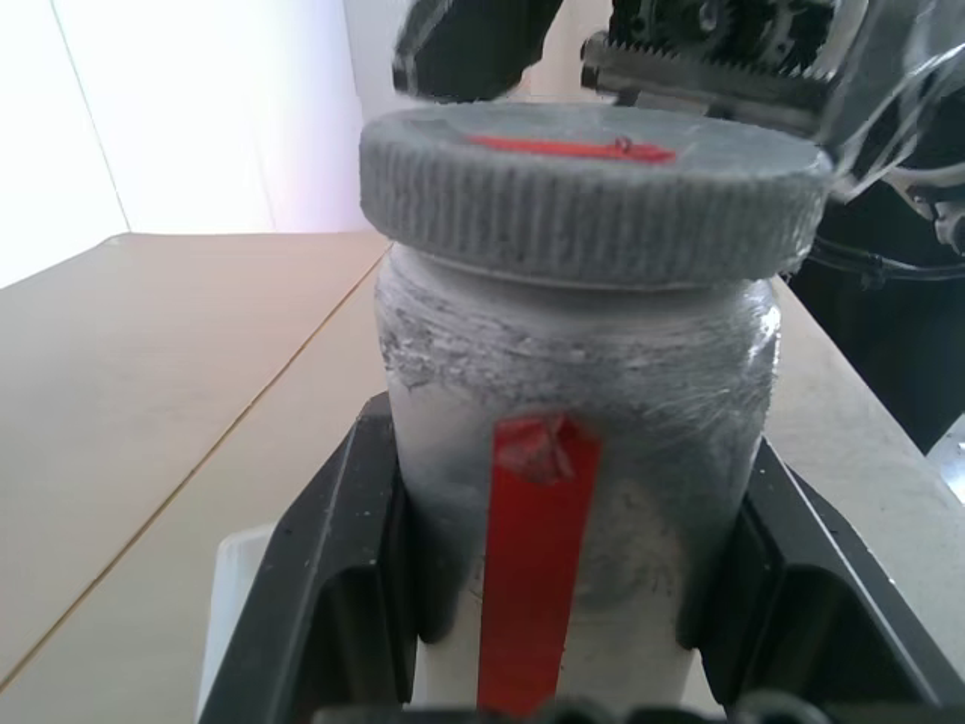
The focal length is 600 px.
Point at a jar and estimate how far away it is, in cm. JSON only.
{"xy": [573, 454], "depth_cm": 5.5}
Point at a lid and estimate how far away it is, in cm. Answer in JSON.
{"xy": [591, 187], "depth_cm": 5.0}
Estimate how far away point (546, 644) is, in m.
0.065
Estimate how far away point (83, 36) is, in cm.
77.0
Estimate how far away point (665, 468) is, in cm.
5.8
